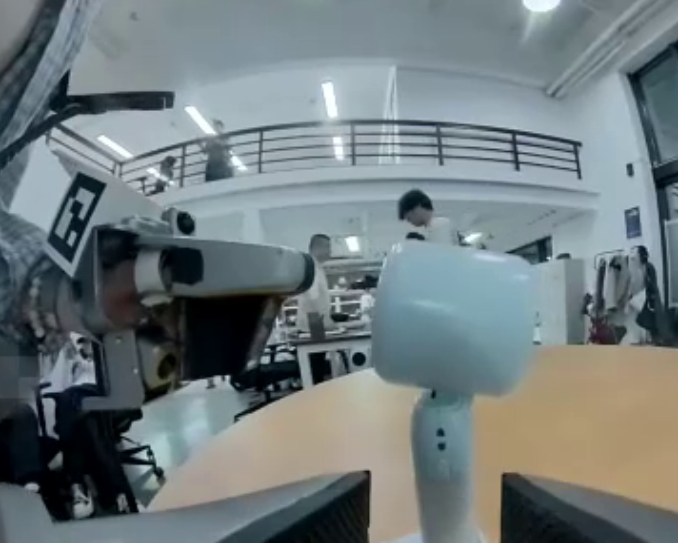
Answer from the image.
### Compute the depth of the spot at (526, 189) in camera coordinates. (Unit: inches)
122.4 inches

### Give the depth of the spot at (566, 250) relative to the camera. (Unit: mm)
3553 millimetres

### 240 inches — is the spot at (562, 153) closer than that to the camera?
yep

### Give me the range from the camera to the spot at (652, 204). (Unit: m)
2.169 metres

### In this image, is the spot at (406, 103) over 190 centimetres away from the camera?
yep

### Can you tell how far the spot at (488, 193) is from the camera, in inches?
124.2 inches

